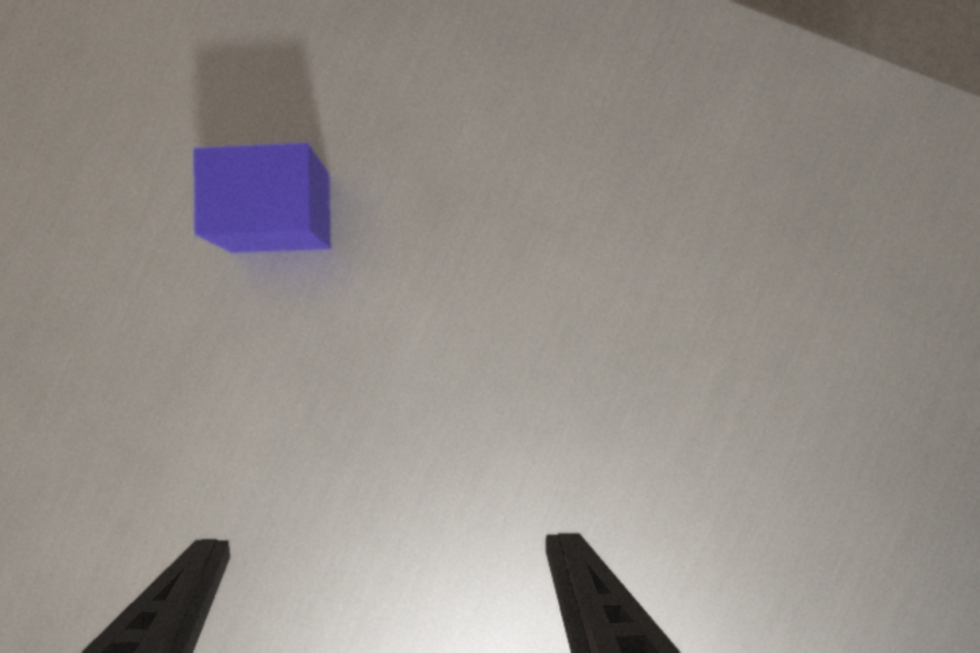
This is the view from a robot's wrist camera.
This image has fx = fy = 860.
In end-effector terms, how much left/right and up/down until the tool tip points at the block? Left: 2.3 inches; up: 1.6 inches
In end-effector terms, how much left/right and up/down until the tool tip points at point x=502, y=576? Right: 1.7 inches; down: 5.1 inches
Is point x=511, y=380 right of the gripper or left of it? Right
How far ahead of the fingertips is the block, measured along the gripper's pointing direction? 7.8 inches
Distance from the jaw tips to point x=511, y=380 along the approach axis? 8.6 inches
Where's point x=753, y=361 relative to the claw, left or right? Right
